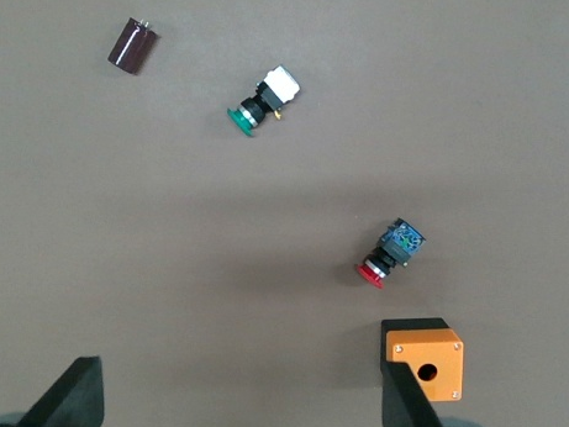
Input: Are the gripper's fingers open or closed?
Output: The gripper's fingers are open, with a wide gap between them.
Input: Could you figure out which of the point at x=72, y=59 and the point at x=63, y=411 is farther away?
Output: the point at x=72, y=59
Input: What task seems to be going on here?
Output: Possibly picking up or assembling push-button parts
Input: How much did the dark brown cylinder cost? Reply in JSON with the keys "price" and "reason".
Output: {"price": null, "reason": "The photo doesn't show what the cylinder cost."}
